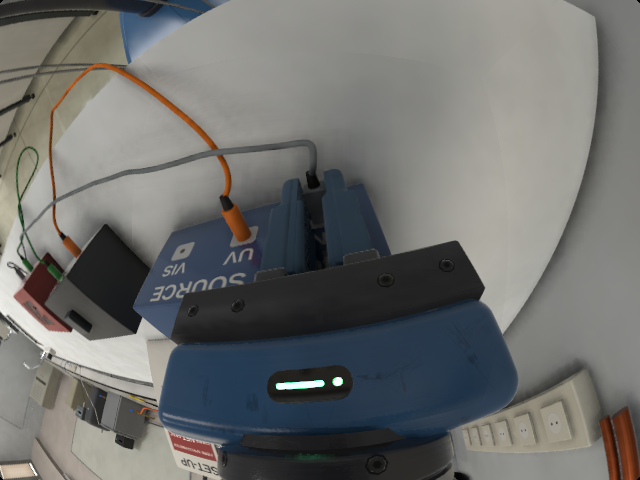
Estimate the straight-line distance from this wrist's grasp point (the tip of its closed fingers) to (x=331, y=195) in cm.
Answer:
3.5

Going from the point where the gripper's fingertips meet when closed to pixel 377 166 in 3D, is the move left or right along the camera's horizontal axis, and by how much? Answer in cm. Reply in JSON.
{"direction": "right", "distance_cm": 4.8}

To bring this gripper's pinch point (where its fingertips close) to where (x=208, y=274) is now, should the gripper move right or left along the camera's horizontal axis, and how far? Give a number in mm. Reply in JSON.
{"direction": "left", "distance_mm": 72}

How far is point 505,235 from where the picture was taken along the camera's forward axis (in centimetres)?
23.8

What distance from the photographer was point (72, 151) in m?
0.14

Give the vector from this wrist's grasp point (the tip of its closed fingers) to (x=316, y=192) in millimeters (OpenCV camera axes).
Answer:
(0, 1, -8)

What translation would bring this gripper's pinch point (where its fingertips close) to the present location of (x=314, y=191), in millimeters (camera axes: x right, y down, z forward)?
(-1, 1, -8)

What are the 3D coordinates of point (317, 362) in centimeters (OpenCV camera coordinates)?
(-0.1, 2.7, 4.9)

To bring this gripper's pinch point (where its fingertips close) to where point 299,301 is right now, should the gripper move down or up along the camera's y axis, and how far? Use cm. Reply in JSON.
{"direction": "down", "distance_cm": 4.7}

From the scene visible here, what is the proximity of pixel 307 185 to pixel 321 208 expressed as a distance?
1.7 cm

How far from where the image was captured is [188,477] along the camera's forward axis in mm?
1177

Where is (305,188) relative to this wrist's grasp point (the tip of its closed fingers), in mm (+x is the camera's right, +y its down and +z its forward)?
(-7, -2, -4)

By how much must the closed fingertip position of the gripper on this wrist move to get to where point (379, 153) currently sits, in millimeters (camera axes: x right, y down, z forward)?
(48, -37, 23)

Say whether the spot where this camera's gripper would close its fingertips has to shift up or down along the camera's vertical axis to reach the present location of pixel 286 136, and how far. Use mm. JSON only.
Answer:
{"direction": "up", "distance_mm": 45}

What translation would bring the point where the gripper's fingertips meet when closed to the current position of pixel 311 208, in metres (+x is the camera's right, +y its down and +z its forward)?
(-0.003, 0.010, -0.001)

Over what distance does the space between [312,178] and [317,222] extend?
3.1cm

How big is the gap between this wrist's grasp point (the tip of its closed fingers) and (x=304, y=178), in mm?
41

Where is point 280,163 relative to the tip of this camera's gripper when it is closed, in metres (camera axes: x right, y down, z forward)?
(-0.028, -0.029, 0.025)

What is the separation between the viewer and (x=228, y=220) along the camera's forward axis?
153 mm
